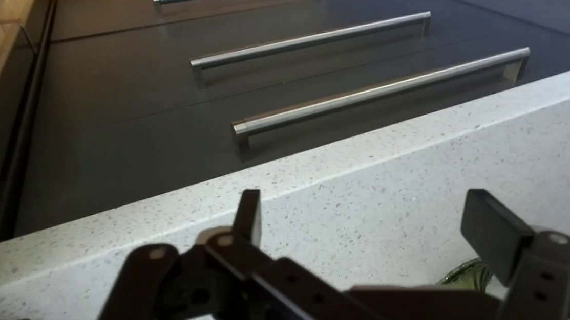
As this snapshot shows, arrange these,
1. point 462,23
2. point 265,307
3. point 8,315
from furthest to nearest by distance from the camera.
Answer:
point 462,23 → point 8,315 → point 265,307

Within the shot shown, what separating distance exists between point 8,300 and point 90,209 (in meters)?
0.085

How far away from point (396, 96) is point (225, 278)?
0.973 feet

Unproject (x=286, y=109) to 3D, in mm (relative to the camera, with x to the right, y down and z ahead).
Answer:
(1, -43, 318)

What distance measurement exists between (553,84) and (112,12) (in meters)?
0.673

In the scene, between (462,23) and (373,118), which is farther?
(462,23)

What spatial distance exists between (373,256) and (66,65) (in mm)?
462

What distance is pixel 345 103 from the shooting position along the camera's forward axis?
331mm

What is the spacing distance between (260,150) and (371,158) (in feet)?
0.300

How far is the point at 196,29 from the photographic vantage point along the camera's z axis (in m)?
0.575

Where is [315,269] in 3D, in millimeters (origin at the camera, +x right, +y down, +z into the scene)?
(26, 93, 317)

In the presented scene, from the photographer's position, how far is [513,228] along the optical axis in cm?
12.5

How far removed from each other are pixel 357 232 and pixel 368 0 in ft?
1.511

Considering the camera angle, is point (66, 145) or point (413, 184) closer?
point (413, 184)

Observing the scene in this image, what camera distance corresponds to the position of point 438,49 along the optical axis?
1.506 feet

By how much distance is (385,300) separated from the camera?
9.3 centimetres

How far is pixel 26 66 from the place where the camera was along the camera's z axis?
1.568ft

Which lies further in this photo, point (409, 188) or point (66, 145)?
point (66, 145)

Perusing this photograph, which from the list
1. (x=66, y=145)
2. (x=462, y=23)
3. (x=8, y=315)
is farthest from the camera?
(x=462, y=23)

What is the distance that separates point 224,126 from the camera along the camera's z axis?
0.363m

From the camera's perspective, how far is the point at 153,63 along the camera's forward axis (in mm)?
492

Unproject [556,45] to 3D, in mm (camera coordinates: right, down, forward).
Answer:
(339, -144, 466)

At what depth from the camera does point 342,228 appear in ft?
0.989
